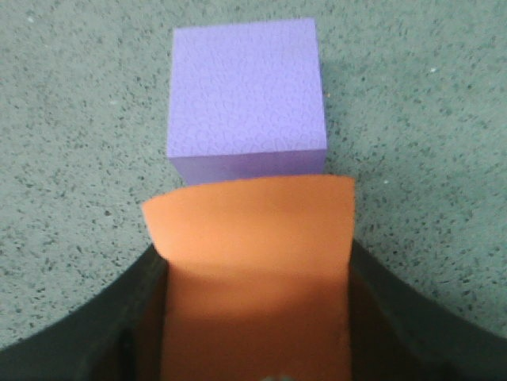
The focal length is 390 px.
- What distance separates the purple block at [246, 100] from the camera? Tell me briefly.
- From where the picture was taken, the purple block at [246, 100] is about 0.151 m away.
